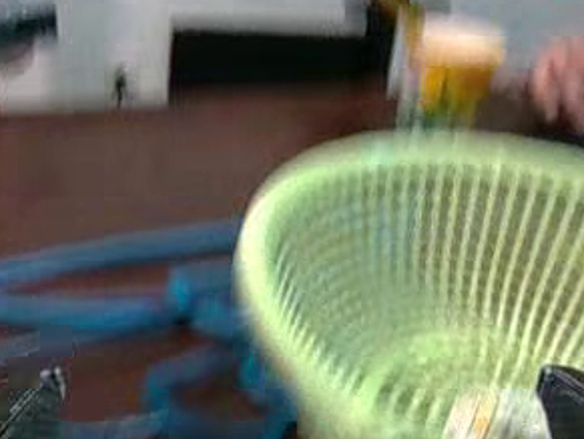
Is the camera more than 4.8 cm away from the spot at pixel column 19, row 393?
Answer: Yes.
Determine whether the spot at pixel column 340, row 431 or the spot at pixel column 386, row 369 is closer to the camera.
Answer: The spot at pixel column 340, row 431.
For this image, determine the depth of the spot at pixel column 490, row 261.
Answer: 42.9 cm.
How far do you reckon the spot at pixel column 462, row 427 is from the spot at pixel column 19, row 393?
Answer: 31.8 cm.
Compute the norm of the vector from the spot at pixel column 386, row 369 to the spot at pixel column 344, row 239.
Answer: 6.8 cm.
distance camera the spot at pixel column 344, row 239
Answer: 40.1 cm.
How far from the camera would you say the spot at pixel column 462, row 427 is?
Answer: 38.2 cm.
